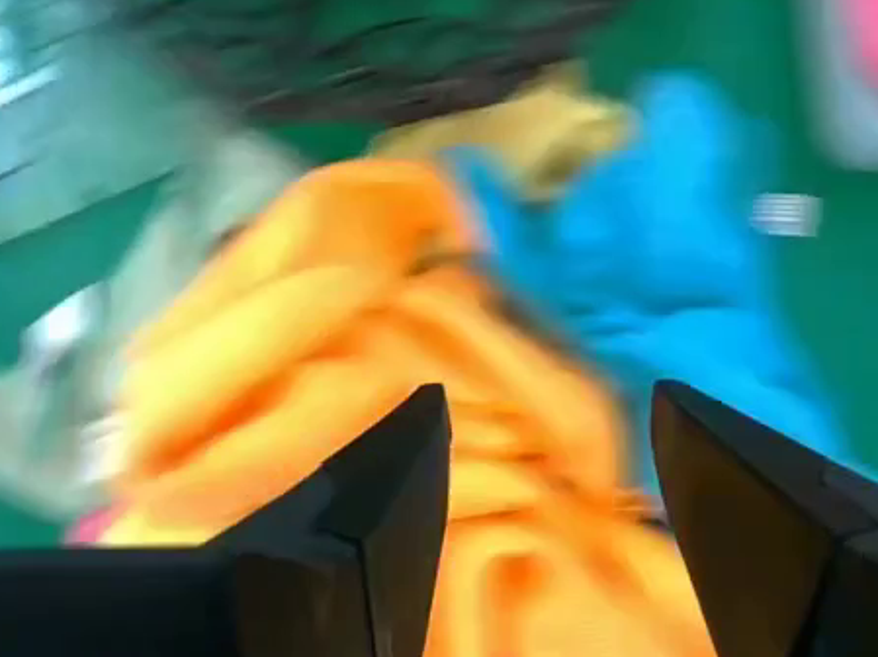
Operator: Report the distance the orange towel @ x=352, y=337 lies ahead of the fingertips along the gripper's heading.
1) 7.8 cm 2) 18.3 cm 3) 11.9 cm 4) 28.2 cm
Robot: 3) 11.9 cm
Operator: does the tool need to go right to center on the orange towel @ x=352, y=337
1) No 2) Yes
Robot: 1) No
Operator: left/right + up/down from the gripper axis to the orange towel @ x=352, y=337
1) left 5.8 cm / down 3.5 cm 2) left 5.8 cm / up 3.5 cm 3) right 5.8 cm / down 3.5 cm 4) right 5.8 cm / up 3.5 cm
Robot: 1) left 5.8 cm / down 3.5 cm
